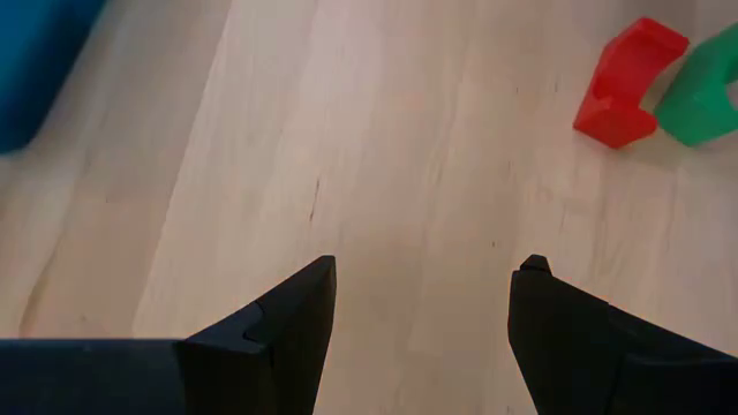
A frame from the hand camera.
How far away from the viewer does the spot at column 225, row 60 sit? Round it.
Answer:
0.21 m.
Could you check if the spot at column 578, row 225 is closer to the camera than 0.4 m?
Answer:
Yes.
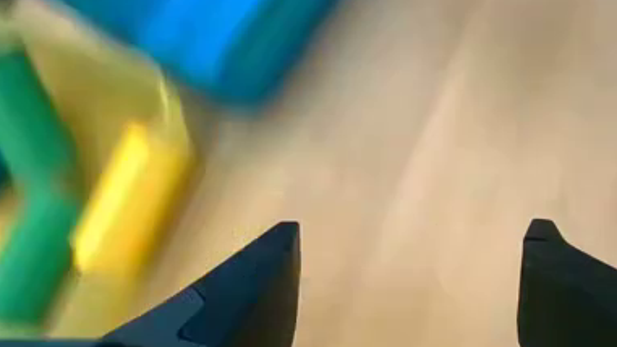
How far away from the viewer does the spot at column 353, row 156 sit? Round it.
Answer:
0.26 m.
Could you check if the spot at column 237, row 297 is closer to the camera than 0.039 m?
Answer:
No.
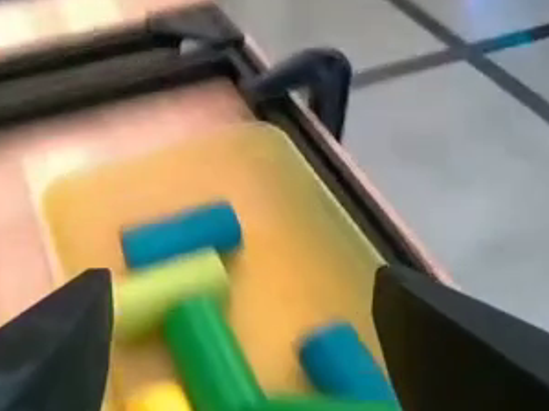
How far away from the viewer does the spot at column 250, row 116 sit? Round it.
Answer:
0.42 m.
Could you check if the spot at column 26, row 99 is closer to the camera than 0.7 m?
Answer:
Yes.
